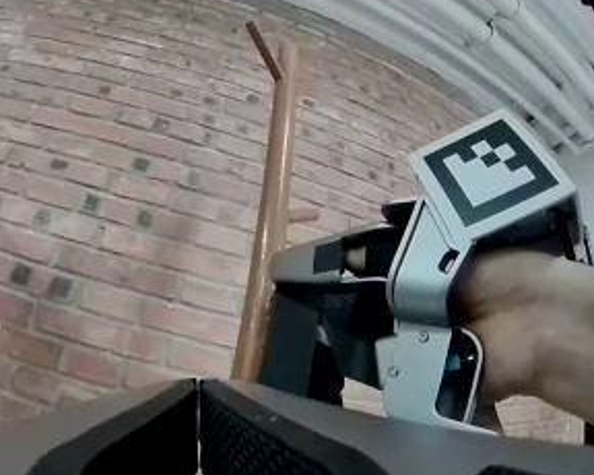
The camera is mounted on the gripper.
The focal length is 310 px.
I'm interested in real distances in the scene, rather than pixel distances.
How far is point (223, 87) away from point (316, 42)?
=> 48.8 centimetres
I need to know which is nearer the camera, point (326, 226) or point (211, 288).
=> point (211, 288)
Find the depth of point (316, 42).
=> 103.0 centimetres
Point (335, 263): less than 40 centimetres from camera?
=> yes
At what distance from the camera does point (341, 310) appear?
=> 21.9 centimetres
Which sits in front relative to the camera, point (432, 7) or point (223, 87)?
=> point (223, 87)
